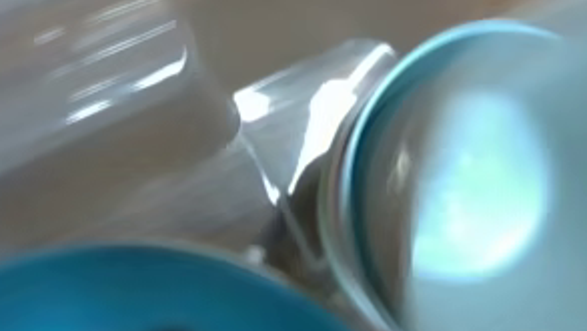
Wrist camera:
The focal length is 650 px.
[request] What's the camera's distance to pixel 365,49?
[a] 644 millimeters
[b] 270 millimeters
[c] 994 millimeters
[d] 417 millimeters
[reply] [b] 270 millimeters
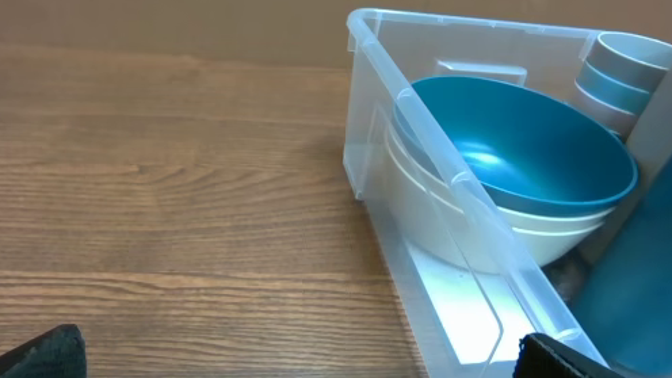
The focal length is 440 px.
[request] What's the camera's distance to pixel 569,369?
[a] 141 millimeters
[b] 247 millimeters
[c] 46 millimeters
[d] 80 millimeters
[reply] [d] 80 millimeters
